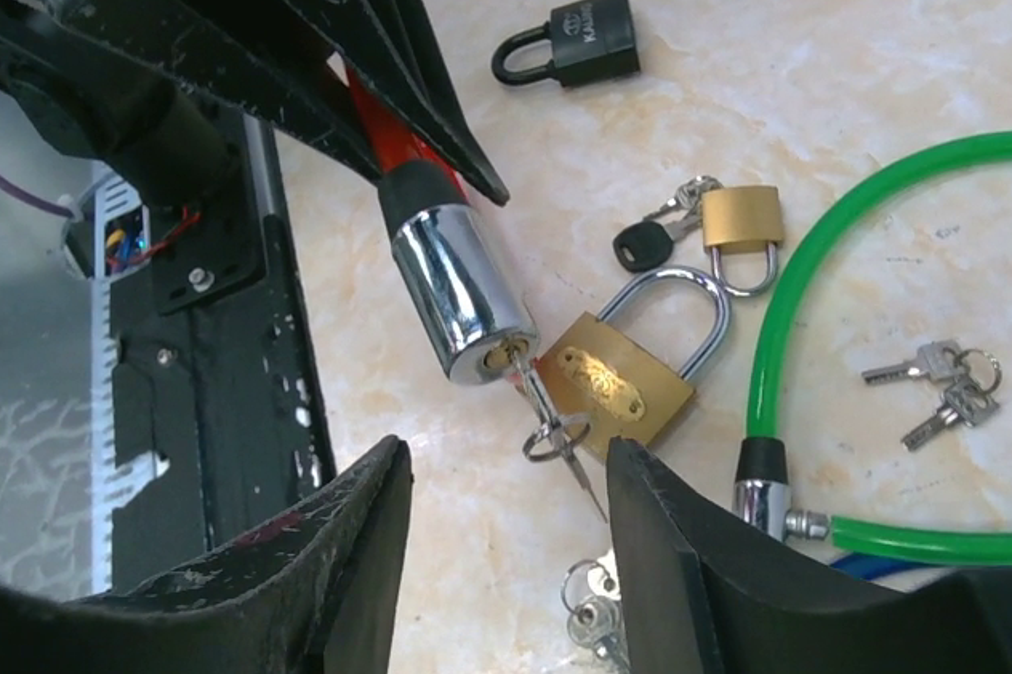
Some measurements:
Now find how far the brass padlock seen at (x=606, y=378) is from the key seen at (x=935, y=362). In meters, please. Close to 0.138 metres.
Which is at a greater distance from the camera, the key seen at (x=935, y=362) or the black padlock seen at (x=591, y=34)? the black padlock
What's the real length of the black padlock seen at (x=591, y=34), longest dimension, in meters? Around 0.088 metres, longest side.
